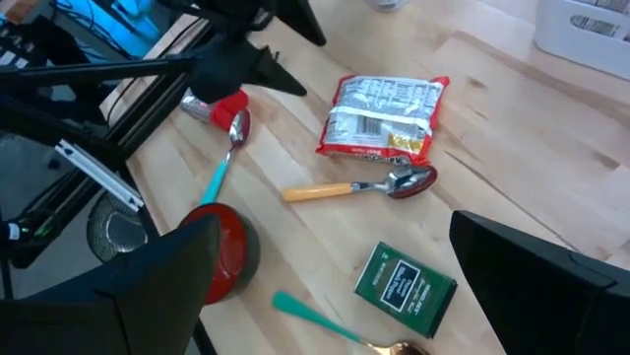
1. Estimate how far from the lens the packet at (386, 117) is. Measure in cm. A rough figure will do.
36 cm
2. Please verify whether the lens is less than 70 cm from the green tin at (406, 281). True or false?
true
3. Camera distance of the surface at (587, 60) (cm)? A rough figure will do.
32 cm
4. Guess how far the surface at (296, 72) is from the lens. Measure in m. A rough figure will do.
0.48 m
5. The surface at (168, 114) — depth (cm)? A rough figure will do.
57 cm
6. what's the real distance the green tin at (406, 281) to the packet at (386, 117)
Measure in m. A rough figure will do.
0.17 m
